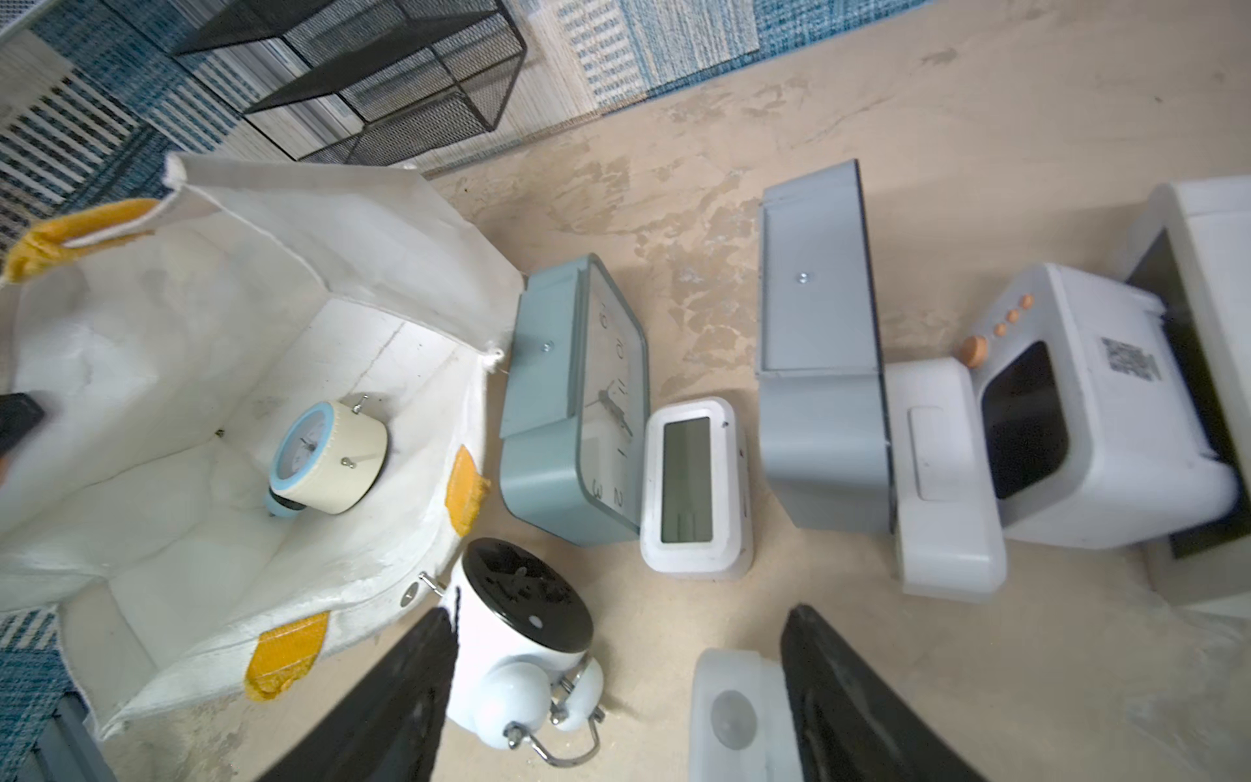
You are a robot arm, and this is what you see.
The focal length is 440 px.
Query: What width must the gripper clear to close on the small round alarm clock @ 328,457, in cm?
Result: 9.2 cm or so.
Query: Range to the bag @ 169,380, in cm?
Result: The bag @ 169,380 sits about 29.0 cm away.
